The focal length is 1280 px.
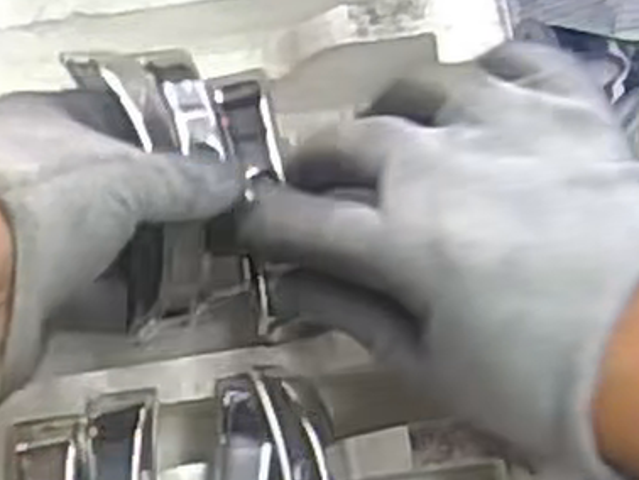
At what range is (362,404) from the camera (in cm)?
41.4

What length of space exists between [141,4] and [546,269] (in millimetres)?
210

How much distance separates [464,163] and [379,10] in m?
0.100

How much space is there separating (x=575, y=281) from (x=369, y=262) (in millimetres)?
56

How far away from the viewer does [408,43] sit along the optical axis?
417mm

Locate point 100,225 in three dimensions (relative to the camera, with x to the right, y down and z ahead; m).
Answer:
(-0.055, -0.004, 0.334)

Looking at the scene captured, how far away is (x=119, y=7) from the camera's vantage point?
46.1cm

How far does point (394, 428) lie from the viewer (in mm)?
394

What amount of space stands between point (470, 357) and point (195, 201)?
0.101m

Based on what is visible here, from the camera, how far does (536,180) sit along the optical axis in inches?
13.01

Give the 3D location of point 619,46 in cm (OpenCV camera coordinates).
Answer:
(16.3, -10.5, 68.0)

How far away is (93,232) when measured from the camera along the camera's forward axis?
0.331 meters

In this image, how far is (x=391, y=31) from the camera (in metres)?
0.415

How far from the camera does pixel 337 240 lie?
0.344 metres

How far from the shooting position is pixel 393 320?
346mm

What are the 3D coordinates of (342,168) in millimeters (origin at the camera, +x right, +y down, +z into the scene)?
(6, -20, 355)
